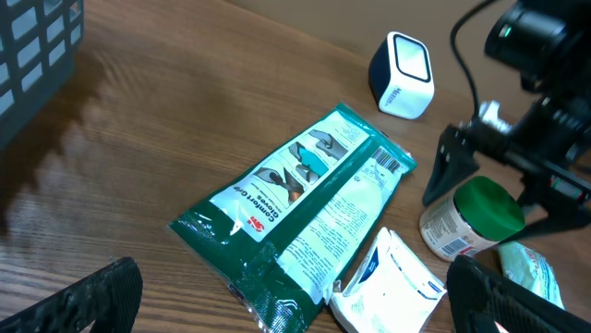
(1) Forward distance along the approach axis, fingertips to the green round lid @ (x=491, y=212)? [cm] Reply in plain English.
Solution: Along the gripper's pointing direction, the green round lid @ (x=491, y=212) lies ahead of the fingertips by 17.3 cm.
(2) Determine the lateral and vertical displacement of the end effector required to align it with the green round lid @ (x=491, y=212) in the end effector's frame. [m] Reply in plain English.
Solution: The sideways and vertical offset from the gripper's axis to the green round lid @ (x=491, y=212) is 0.193 m to the right and 0.096 m down.
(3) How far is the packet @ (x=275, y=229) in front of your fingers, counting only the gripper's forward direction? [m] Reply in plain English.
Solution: Looking down the gripper's axis, the fingertips are behind the packet @ (x=275, y=229) by 0.148 m.
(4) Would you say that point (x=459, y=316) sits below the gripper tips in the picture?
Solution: Yes.
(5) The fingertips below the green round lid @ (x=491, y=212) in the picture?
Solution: Yes.
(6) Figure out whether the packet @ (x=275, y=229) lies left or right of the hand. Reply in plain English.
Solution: With the gripper as reference, the packet @ (x=275, y=229) sits to the left.
